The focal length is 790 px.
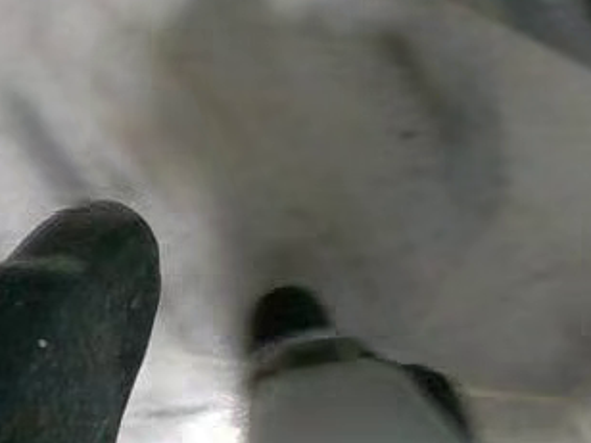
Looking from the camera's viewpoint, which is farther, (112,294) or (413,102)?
(413,102)

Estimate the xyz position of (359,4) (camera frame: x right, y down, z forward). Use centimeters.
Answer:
(5.3, -17.8, 62.8)

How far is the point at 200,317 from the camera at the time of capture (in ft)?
2.067

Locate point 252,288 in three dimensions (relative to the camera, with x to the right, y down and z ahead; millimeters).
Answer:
(-34, 53, 630)

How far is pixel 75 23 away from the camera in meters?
0.618

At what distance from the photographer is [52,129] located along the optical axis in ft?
2.029

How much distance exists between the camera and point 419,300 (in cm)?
63.9

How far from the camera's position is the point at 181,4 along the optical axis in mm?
622

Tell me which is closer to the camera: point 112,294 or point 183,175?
point 112,294

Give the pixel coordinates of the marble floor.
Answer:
(355, 106)

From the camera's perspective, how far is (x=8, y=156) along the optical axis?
2.036ft

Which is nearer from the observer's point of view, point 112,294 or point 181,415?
point 112,294

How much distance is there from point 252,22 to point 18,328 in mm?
581

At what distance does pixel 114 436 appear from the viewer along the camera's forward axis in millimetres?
92

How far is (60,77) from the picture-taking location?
2.023 feet

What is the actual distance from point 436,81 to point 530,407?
28.3 centimetres

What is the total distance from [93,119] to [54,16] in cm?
8.8

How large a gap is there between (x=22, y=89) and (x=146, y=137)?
10.3 centimetres
